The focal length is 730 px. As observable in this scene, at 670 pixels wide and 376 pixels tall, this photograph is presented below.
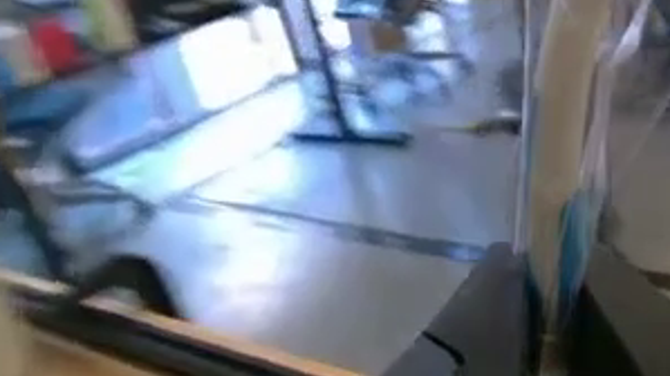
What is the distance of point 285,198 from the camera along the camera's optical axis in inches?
121.07

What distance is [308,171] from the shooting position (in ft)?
10.838

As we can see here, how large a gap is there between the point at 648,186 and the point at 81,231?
93.72 inches

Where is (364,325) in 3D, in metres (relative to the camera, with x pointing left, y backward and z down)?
(-0.091, -2.051, 0.380)

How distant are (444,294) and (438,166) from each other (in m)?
0.952

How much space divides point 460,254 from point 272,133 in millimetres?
1934

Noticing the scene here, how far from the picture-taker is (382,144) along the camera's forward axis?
10.893 feet

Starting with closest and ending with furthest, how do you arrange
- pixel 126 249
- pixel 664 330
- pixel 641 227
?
pixel 664 330, pixel 641 227, pixel 126 249

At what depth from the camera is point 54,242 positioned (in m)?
2.677

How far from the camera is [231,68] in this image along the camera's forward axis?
418.6cm

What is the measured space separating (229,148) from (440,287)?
2.061m

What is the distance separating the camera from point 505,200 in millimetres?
2475

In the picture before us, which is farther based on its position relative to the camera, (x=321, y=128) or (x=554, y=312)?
(x=321, y=128)

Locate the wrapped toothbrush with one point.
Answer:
(541, 224)

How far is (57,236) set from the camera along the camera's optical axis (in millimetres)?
2689

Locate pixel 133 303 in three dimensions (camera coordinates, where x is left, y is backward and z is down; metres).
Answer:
(0.142, -0.573, 0.083)

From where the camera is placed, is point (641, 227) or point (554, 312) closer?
point (554, 312)

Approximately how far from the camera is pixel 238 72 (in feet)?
13.793
